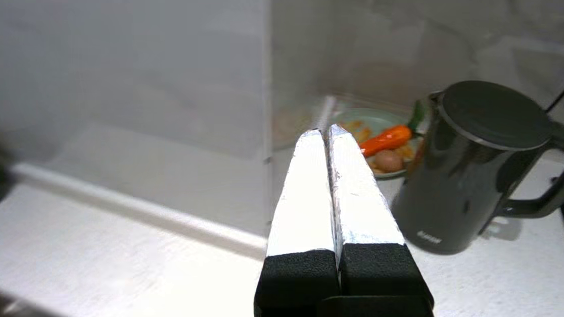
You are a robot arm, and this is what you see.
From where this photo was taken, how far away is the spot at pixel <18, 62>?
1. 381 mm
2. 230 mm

1

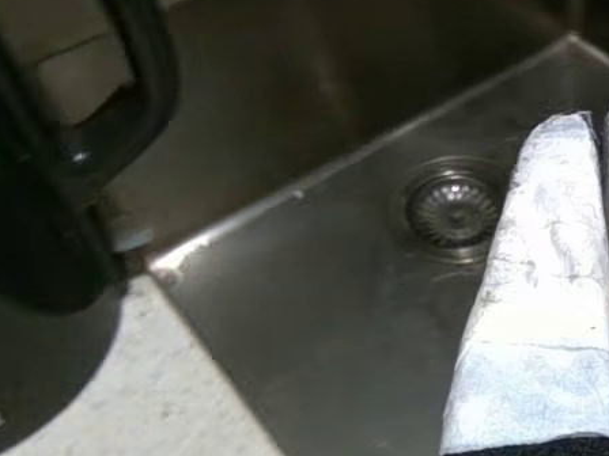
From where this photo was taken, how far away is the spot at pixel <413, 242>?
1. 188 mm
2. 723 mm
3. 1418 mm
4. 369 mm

2

